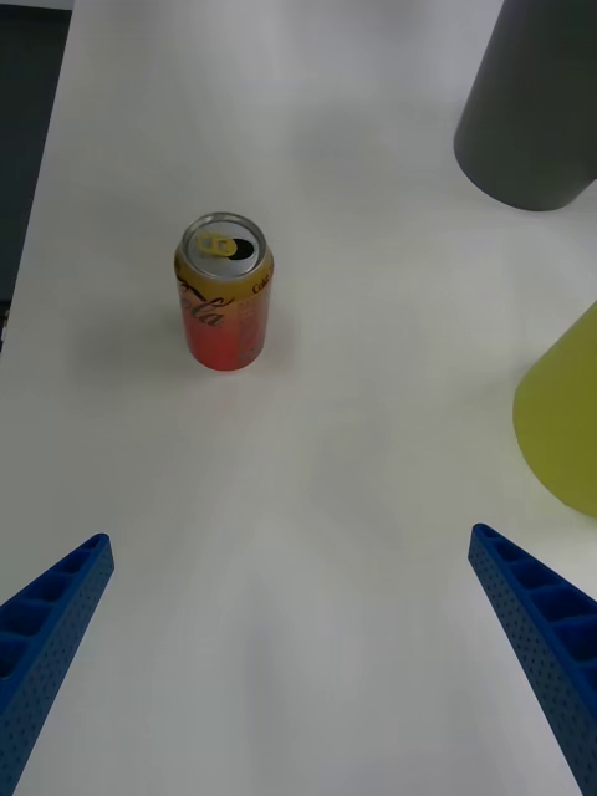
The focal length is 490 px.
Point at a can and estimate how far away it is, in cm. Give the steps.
Position in the image: (223, 275)
Endpoints: (179, 291), (269, 291)
Span in the image = 269 - 179 = 90 px
Actual span ≈ 5.8 cm
Depth = focal length × actual span / span in the image = 490 × 5.8 / 90 = 31.6 cm
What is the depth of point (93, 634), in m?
0.32
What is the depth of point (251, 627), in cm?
33.4
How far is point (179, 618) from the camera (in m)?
0.33
